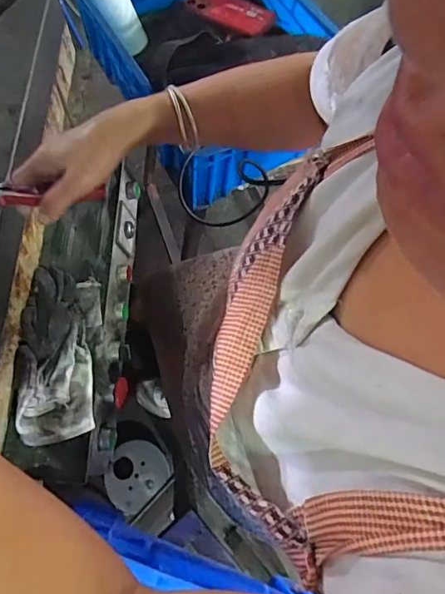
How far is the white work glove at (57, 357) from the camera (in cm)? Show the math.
Edges: (58, 268), (45, 446)
Actual size ≈ 19.8 cm
Size in pixels = √((58 − 45)² + (446 − 268)²) = 178 px
Focal length ≈ 480 px
Distance from the camera = focal length × actual size ÷ size in pixels = 480 × 19.8 ÷ 178 = 53.4 cm
